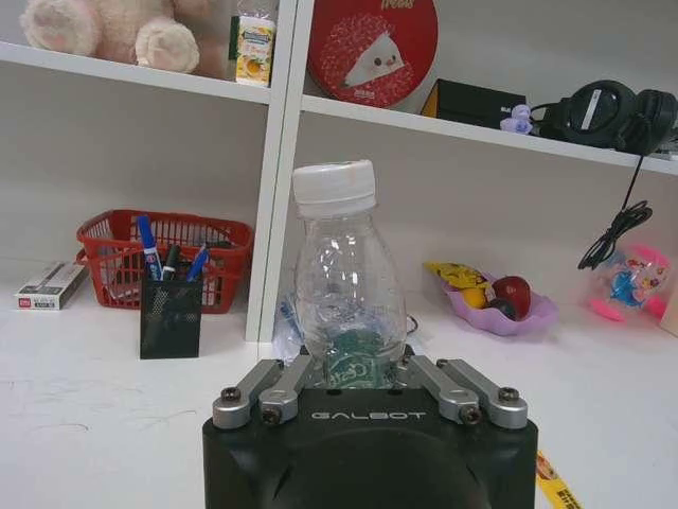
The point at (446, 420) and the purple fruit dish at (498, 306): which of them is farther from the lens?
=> the purple fruit dish at (498, 306)
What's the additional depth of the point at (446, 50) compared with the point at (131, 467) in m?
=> around 0.365 metres
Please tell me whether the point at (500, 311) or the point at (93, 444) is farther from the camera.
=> the point at (500, 311)
